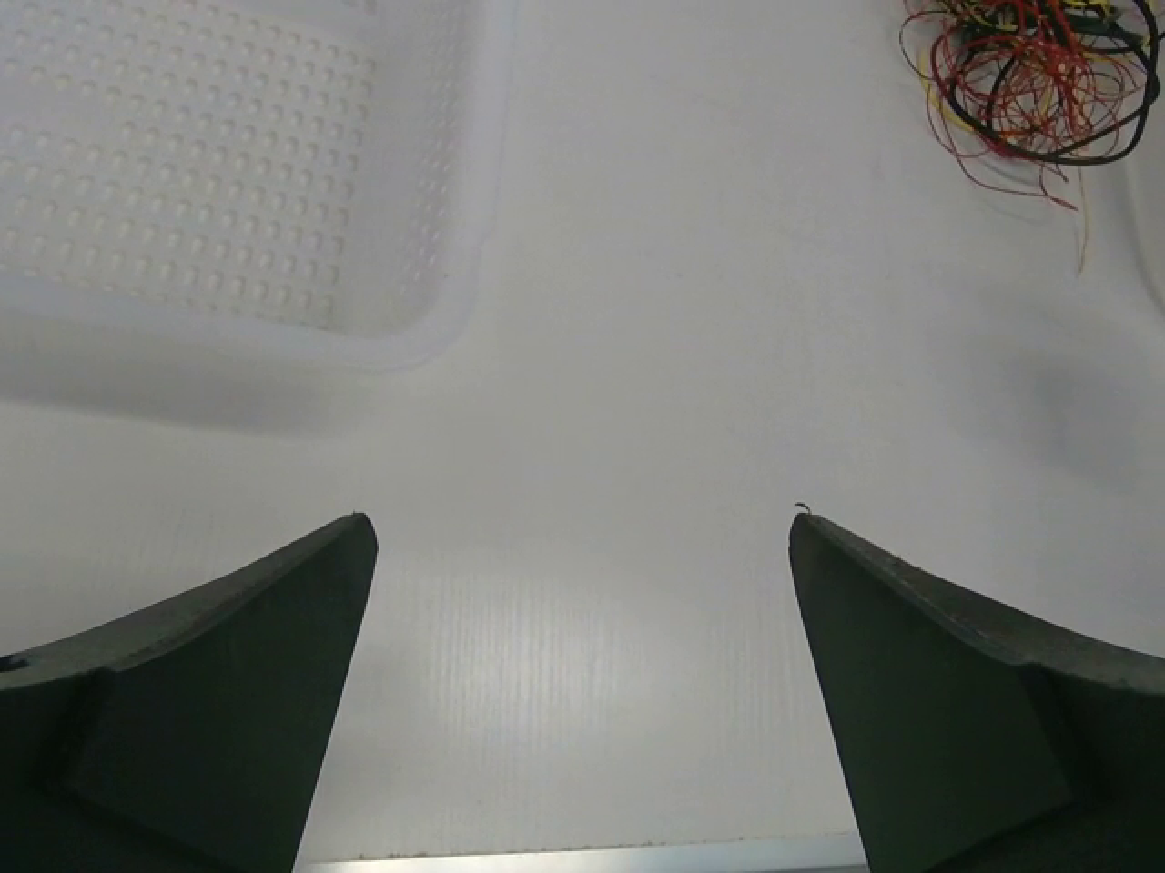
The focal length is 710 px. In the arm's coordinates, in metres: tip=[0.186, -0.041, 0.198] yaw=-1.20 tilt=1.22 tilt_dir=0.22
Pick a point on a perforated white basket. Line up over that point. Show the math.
Perforated white basket: at (261, 177)
Where the gripper would land: (396, 615)
Offset right in the picture ≈ -0.079 m
Offset up in the picture ≈ 0.208 m
Picture right, in the arm's axes = (cos(yaw), sin(yaw)) = (cos(-1.20), sin(-1.20)) = (0.362, -0.932)
Picture up, in the arm's axes = (-sin(yaw), cos(yaw)) = (0.932, 0.362)
Move = offset right · picture right + offset up · picture up = -0.079 · (0.362, -0.932) + 0.208 · (0.932, 0.362) = (0.165, 0.149) m
Goal = tip + move = (0.186, -0.041) + (0.165, 0.149) = (0.351, 0.108) m
Distance to move = √(0.165² + 0.149²) = 0.222 m
Already lined up (within 0.02 m)? 0.222 ≥ 0.02, so no
